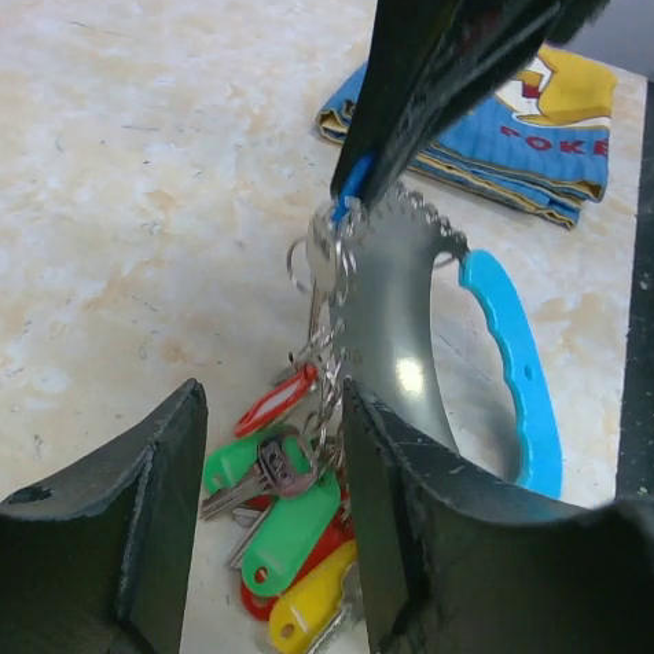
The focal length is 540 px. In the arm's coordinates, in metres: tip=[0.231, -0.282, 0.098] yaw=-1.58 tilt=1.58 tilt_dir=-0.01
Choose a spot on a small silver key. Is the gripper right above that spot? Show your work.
Small silver key: at (351, 613)
Where the gripper would land: (260, 494)
Error right in the image ≈ 0.033 m
Error up in the image ≈ -0.037 m
Image right, in the arm's axes = (cos(yaw), sin(yaw)) = (cos(-1.58), sin(-1.58)) = (-0.009, -1.000)
Image up, in the arm's axes = (-sin(yaw), cos(yaw)) = (1.000, -0.009)
Move = error right × image right + error up × image up = 0.033 × (-0.009, -1.000) + (-0.037) × (1.000, -0.009) = (-0.037, -0.033) m
New position = tip + move = (0.231, -0.282) + (-0.037, -0.033) = (0.194, -0.315) m
Distance to move = √((-0.037)² + (-0.033)²) = 0.050 m
Lined up (within 0.02 m)? 0.050 ≥ 0.02, so no
